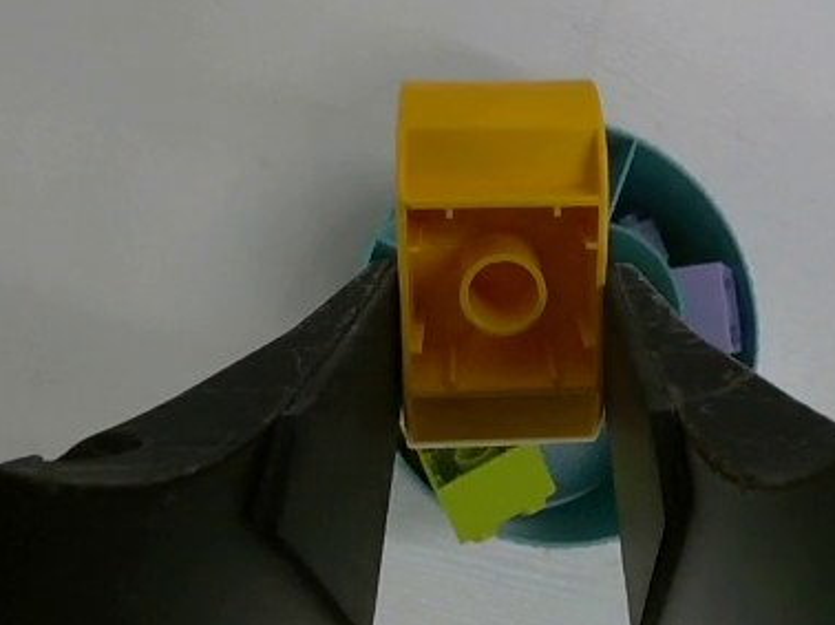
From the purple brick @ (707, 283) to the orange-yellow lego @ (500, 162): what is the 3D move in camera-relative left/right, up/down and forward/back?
6.7 cm to the left, 3.8 cm up, 17.5 cm back.
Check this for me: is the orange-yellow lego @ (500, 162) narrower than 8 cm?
Yes.
